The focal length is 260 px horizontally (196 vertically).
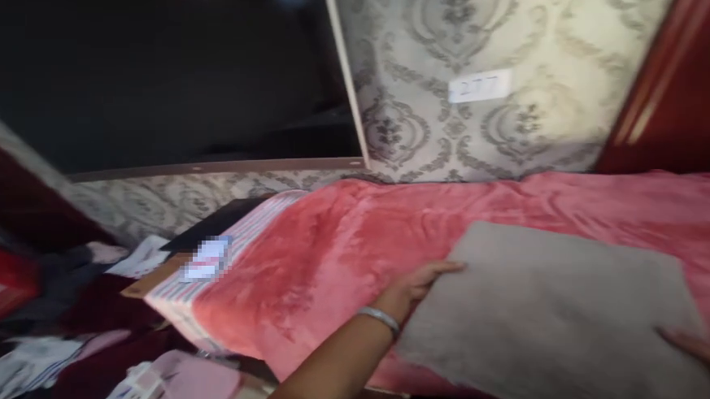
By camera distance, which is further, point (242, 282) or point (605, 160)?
point (605, 160)

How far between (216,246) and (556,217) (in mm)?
825

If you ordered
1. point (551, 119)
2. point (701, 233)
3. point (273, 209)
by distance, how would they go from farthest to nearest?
point (273, 209) > point (551, 119) > point (701, 233)

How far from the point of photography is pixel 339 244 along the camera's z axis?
1.910 ft

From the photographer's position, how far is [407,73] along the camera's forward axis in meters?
0.622

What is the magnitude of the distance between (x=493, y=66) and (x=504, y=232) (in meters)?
0.479

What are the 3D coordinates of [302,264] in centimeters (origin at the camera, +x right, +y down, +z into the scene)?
(-10.5, 17.7, 54.2)

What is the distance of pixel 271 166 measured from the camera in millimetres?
839

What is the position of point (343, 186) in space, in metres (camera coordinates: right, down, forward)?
(-0.031, -0.050, 0.792)

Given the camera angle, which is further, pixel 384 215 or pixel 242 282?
pixel 384 215

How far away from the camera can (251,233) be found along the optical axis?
723 mm

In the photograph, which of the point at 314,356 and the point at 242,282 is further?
the point at 242,282

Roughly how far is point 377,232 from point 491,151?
1.445 ft

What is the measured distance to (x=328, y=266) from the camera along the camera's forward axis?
526 millimetres

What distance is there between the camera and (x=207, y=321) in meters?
0.508

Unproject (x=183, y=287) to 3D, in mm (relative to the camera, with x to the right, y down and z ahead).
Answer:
(-360, 246, 574)

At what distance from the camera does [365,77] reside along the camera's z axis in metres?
0.653

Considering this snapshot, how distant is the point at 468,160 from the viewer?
73.7 centimetres

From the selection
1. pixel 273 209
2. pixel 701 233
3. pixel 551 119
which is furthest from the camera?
pixel 273 209

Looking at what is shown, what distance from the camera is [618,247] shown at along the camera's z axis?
1.305ft

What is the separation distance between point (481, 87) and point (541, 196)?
1.226 feet

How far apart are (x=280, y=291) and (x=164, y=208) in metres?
1.120

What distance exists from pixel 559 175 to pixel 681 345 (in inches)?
22.22
